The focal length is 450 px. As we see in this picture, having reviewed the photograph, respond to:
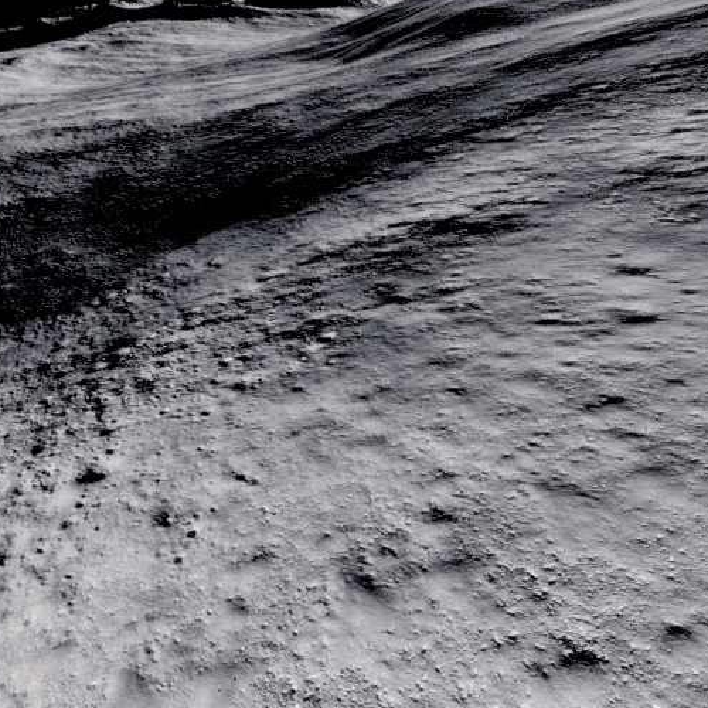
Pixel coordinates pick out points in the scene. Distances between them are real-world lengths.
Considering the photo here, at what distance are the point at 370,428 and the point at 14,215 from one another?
6287cm

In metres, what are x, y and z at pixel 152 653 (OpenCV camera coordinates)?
(-3.65, 5.43, 7.87)

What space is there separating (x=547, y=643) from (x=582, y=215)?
17.7 meters

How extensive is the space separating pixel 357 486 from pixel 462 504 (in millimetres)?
2472

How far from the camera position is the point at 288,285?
24.6 metres

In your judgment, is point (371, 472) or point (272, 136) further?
point (272, 136)

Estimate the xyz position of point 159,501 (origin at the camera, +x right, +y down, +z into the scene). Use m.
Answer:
(-5.22, 4.01, 12.02)

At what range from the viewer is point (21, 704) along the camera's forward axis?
7741 millimetres

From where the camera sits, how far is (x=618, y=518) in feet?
24.3

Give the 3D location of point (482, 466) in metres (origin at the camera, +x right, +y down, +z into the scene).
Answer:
(2.73, 2.42, 9.41)

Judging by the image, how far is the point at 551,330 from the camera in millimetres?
13073

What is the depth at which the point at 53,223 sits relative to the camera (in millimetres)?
52324

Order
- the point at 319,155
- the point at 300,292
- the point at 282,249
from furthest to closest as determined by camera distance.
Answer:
the point at 319,155 > the point at 282,249 > the point at 300,292

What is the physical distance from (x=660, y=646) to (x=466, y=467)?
14.6 feet

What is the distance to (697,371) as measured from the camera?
32.4 feet

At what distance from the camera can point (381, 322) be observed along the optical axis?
1715 centimetres

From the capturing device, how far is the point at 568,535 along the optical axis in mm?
7428

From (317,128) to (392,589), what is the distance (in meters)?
54.1

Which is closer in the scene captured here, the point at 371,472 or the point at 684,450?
the point at 684,450

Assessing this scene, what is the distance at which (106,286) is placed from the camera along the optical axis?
124ft

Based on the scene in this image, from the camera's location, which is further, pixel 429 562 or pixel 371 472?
pixel 371 472

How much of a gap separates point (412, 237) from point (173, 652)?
67.6 ft

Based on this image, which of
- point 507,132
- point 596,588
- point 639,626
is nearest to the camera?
point 639,626
